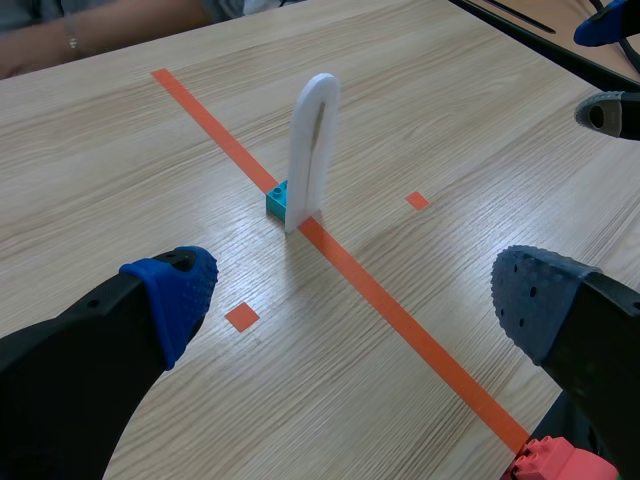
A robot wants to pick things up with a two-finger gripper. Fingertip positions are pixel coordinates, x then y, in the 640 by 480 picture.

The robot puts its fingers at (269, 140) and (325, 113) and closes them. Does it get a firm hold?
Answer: No

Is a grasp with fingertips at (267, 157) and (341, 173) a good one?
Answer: No

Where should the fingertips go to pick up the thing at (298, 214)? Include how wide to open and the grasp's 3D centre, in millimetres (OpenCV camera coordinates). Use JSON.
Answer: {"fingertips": [[280, 111], [348, 124]], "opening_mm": 50, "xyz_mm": [-7, -95, 286]}

